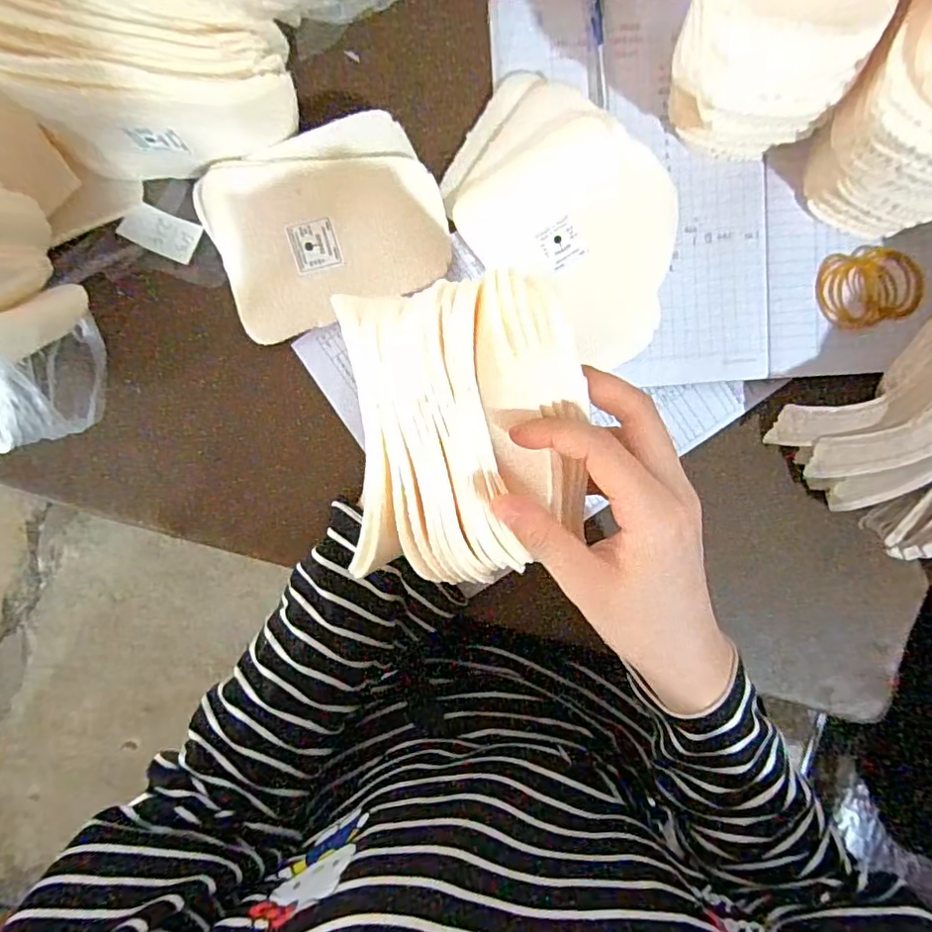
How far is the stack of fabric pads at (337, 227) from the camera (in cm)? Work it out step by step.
Endpoints: (223, 268), (439, 186)
Physical size ≈ 14.3 cm
Size in pixels = √((439 − 223)² + (268 − 186)²) = 231 px
Focal length ≈ 560 px
Distance = focal length × physical size ÷ size in pixels = 560 × 14.3 ÷ 231 = 34.7 cm
